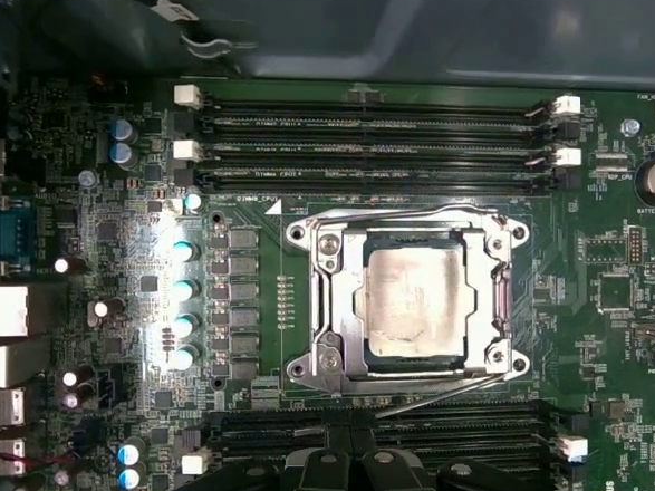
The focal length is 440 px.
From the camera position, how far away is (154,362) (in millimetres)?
175

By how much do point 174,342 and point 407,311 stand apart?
9.4cm

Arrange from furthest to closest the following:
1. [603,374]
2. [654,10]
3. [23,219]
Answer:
1. [603,374]
2. [23,219]
3. [654,10]

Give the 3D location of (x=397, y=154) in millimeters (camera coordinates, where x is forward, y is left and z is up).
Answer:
(185, -29, 38)

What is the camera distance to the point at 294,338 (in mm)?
181

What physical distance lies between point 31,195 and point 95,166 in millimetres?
27

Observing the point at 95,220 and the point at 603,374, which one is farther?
the point at 603,374

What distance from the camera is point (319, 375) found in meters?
0.179

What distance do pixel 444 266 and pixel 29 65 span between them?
0.179 metres

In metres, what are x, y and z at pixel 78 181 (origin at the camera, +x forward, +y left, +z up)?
(0.174, 0.099, 0.026)

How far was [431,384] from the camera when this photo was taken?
0.605 feet

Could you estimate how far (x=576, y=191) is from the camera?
0.195 m

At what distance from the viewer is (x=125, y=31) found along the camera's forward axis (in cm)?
14.8

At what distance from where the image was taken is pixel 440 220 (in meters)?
0.184

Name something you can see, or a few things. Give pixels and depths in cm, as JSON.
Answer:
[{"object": "green motherboard", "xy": [267, 307], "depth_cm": 18.0}, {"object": "cpu", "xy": [411, 301], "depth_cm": 17.8}]

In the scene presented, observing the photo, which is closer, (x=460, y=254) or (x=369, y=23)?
(x=369, y=23)

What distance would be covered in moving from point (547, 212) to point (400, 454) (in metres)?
0.132

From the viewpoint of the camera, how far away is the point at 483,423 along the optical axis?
0.611 feet
